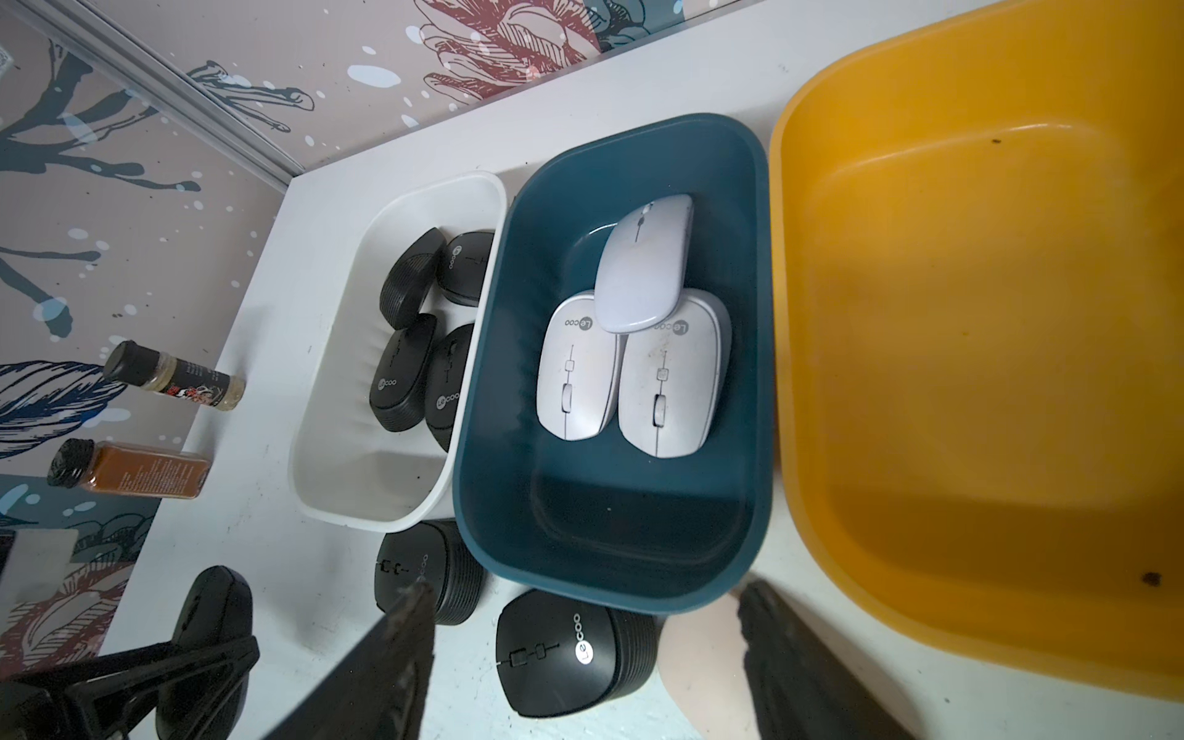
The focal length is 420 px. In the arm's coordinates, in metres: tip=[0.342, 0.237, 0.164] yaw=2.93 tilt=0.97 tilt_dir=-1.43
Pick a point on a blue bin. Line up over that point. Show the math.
Blue bin: pixel (598, 522)
Going straight down, the gripper lands at: (687, 587)
Offset right in the picture ≈ -0.068 m
Offset up in the picture ≈ 0.029 m
Picture right, in the arm's axes = (cos(yaw), sin(yaw)) = (cos(2.93), sin(2.93)) = (-0.978, 0.210)
Picture up, in the arm's axes = (-sin(yaw), cos(yaw)) = (-0.210, -0.978)
Move = offset right × picture right + offset up × picture up = -0.068 × (-0.978, 0.210) + 0.029 × (-0.210, -0.978) = (0.060, -0.043) m
Goal = tip + move = (0.342, 0.237) + (0.060, -0.043) = (0.402, 0.194) m
Distance to move = √(0.060² + (-0.043)²) = 0.074 m
Already lined up (within 0.02 m)? 0.074 ≥ 0.02, so no
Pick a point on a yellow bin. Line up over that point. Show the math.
Yellow bin: pixel (976, 160)
Going straight down, the gripper lands at: (687, 587)
Offset right in the picture ≈ 0.162 m
Offset up in the picture ≈ 0.196 m
Picture right, in the arm's axes = (cos(yaw), sin(yaw)) = (cos(2.93), sin(2.93)) = (-0.978, 0.210)
Picture up, in the arm's axes = (-sin(yaw), cos(yaw)) = (-0.210, -0.978)
Move = offset right × picture right + offset up × picture up = 0.162 × (-0.978, 0.210) + 0.196 × (-0.210, -0.978) = (-0.200, -0.158) m
Goal = tip + move = (0.342, 0.237) + (-0.200, -0.158) = (0.142, 0.079) m
Distance to move = √((-0.200)² + (-0.158)²) = 0.255 m
Already lined up (within 0.02 m)? 0.255 ≥ 0.02, so no
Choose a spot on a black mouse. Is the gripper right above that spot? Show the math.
Black mouse: pixel (401, 374)
Going straight down, the gripper lands at: (687, 587)
Offset right in the picture ≈ -0.226 m
Offset up in the picture ≈ 0.138 m
Picture right, in the arm's axes = (cos(yaw), sin(yaw)) = (cos(2.93), sin(2.93)) = (-0.978, 0.210)
Picture up, in the arm's axes = (-sin(yaw), cos(yaw)) = (-0.210, -0.978)
Move = offset right × picture right + offset up × picture up = -0.226 × (-0.978, 0.210) + 0.138 × (-0.210, -0.978) = (0.192, -0.182) m
Goal = tip + move = (0.342, 0.237) + (0.192, -0.182) = (0.534, 0.055) m
Distance to move = √(0.192² + (-0.182)²) = 0.265 m
Lined up (within 0.02 m)? 0.265 ≥ 0.02, so no
